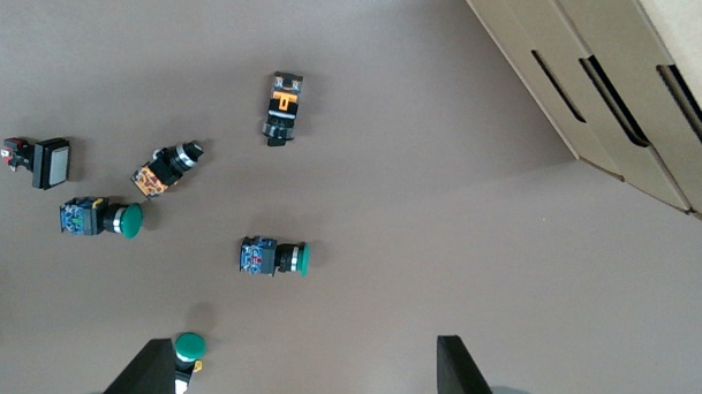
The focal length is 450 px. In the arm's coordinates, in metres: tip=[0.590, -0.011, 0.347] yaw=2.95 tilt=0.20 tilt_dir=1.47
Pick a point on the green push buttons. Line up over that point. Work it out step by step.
Green push buttons: pixel (274, 258)
Where the gripper would land: (316, 136)
Gap right in the image ≈ -0.051 m
Gap up in the image ≈ -0.138 m
Image right, in the arm's axes = (cos(yaw), sin(yaw)) = (cos(2.95), sin(2.95)) = (-0.982, 0.190)
Image up, in the arm's axes = (-sin(yaw), cos(yaw)) = (-0.190, -0.982)
Move = gap right × image right + gap up × image up = -0.051 × (-0.982, 0.190) + (-0.138) × (-0.190, -0.982) = (0.076, 0.126) m
New position = tip + move = (0.590, -0.011) + (0.076, 0.126) = (0.666, 0.115) m
Length of the move = √(0.076² + 0.126²) = 0.147 m
Lined up before moving (within 0.02 m)? 0.147 ≥ 0.02, so no
